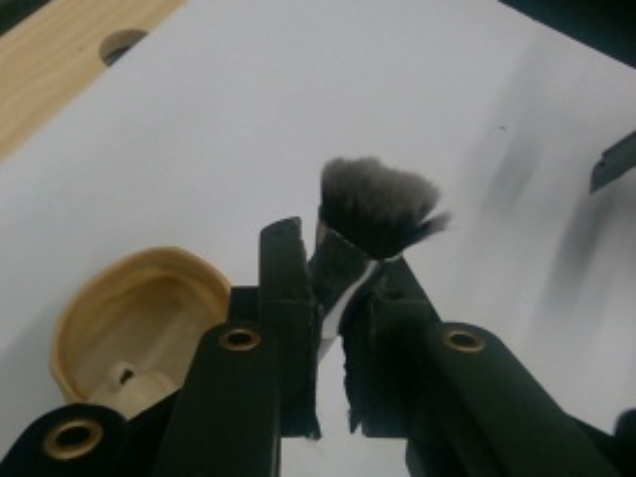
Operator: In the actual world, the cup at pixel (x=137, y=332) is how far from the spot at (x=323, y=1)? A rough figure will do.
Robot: 31 centimetres
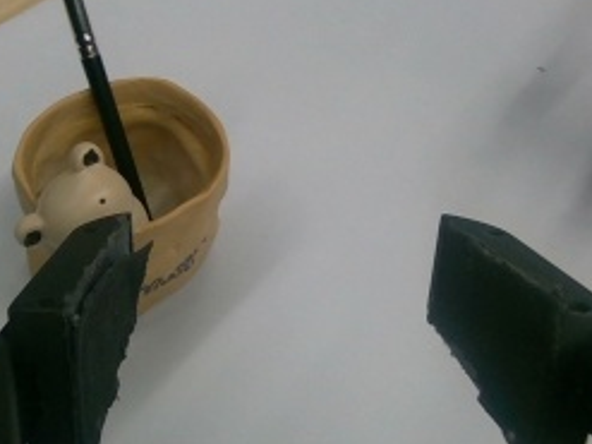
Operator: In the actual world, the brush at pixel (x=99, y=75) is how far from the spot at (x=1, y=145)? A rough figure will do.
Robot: 11 centimetres
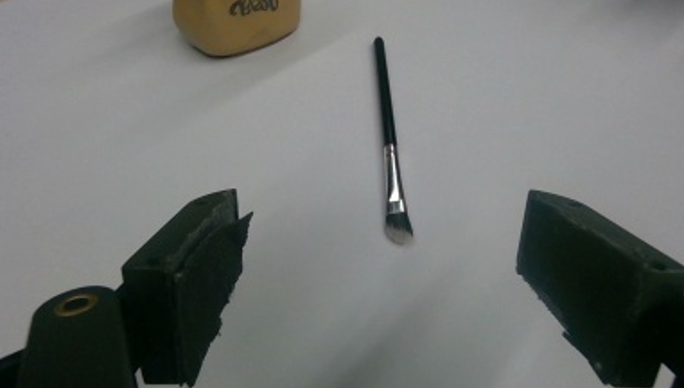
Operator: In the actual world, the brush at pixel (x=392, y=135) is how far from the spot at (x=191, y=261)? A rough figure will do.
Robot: 16 centimetres
